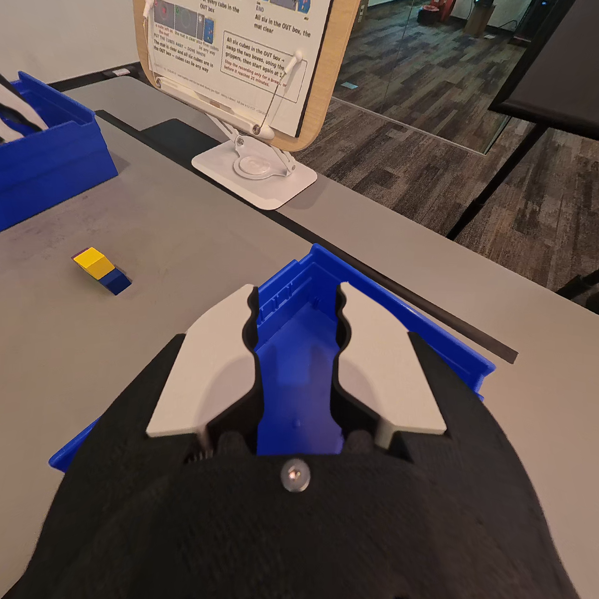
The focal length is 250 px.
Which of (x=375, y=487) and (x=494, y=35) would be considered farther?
(x=494, y=35)

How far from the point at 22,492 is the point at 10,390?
0.11 m

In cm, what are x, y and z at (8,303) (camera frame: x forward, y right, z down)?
(32.4, -37.5, 0.5)

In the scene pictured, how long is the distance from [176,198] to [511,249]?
1.85m

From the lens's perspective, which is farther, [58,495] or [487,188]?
[487,188]

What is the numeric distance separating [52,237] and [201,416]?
49.2 cm

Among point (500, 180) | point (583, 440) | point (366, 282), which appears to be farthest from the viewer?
point (500, 180)

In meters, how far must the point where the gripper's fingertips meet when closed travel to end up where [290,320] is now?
0.20

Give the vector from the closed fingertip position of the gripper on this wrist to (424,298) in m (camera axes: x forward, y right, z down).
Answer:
(0.242, 0.193, 0.005)

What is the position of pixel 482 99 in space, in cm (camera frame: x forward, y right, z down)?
(281.1, 204.3, -223.2)

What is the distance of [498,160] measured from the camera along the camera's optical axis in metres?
2.11

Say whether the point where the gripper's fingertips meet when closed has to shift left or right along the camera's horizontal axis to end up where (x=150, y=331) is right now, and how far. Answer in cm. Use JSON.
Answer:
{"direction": "left", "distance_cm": 18.9}

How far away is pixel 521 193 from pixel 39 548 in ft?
8.60

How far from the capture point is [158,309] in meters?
0.34

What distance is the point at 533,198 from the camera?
1.84 m

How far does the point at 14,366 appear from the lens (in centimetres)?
28.5

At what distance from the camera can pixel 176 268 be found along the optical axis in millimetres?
376

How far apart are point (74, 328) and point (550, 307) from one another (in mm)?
686

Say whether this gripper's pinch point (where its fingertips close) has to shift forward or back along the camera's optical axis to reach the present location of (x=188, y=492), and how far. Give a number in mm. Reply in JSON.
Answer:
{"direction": "back", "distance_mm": 98}

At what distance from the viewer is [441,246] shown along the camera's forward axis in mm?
450

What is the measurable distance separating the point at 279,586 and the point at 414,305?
385mm

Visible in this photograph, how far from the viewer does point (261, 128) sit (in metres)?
0.33

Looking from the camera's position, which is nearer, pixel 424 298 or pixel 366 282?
pixel 366 282

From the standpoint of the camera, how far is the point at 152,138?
54.9cm

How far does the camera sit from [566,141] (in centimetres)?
240.4

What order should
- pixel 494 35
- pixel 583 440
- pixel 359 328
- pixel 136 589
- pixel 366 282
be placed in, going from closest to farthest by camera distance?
1. pixel 136 589
2. pixel 359 328
3. pixel 366 282
4. pixel 583 440
5. pixel 494 35

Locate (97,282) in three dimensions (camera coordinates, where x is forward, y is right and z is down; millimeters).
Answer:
(351, -282, -24)
